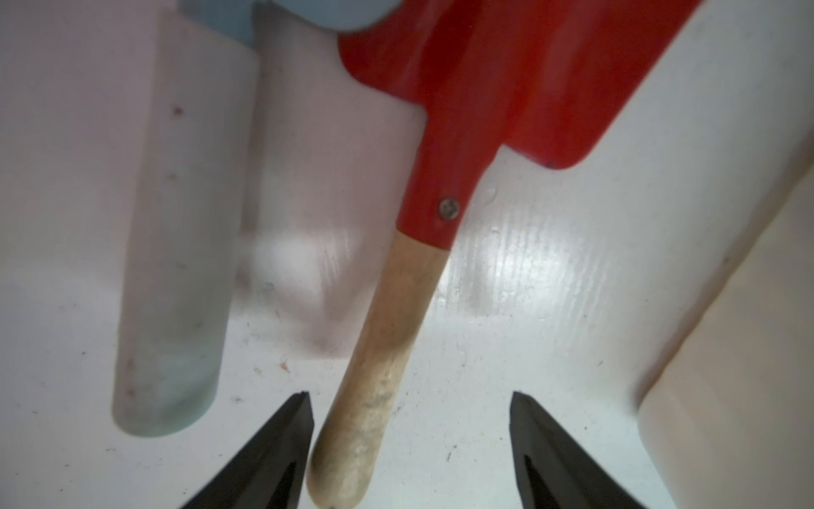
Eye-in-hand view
How far must I translate sideways so my jaws align with the red shovel?

About 2 cm to the right.

How far must I translate sideways so my jaws align with the pale handle at (172, 308)?

About 6 cm to the left.

How far must I translate sideways so my jaws align with the storage box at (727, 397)?

About 11 cm to the right.

the move, not forward, that aims the claw at the wooden handle at (379, 351)?

That's 1 cm to the left and 3 cm up.

Give the depth of the red shovel relative to the camera.

It's 7 cm away.

